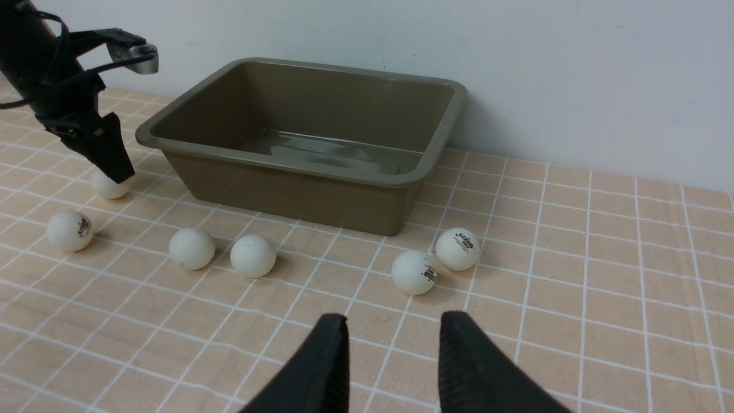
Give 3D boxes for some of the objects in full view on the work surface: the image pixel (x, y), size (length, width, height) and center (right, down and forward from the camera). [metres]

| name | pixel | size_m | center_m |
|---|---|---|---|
| white ball | [414, 272] | [0.038, 0.025, 0.038] | [0.042, 0.063, 0.454] |
| white ball | [457, 249] | [0.036, 0.027, 0.039] | [0.083, 0.045, 0.475] |

